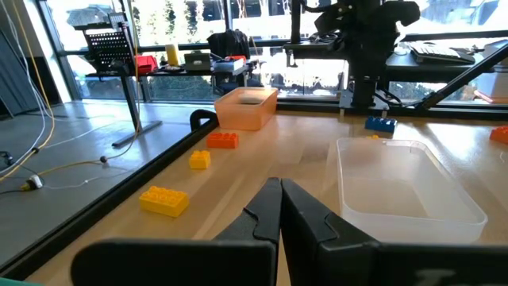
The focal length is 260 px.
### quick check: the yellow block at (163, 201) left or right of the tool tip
left

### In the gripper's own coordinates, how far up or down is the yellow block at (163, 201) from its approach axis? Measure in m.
0.142 down

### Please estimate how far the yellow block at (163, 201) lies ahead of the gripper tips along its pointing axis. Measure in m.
0.218

